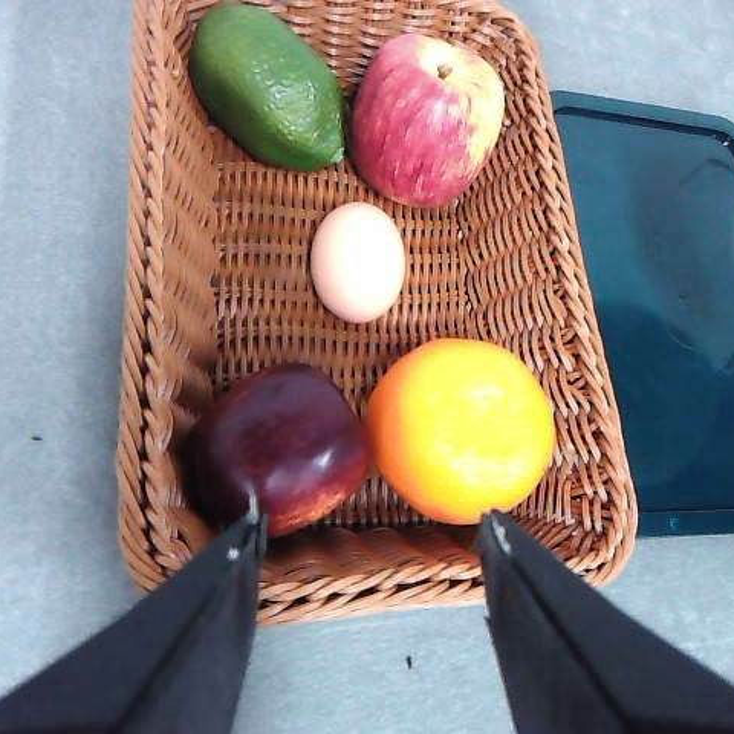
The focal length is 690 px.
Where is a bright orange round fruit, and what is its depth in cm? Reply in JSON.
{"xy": [461, 424], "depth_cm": 26.5}
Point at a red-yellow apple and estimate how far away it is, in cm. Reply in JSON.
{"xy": [427, 118], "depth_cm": 30.6}
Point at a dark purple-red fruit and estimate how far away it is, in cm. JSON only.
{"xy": [280, 439], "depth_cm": 24.4}
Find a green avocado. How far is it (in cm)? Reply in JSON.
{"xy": [266, 87], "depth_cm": 30.8}
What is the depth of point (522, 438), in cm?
26.9
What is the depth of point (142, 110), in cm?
28.2
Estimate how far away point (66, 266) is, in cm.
31.7
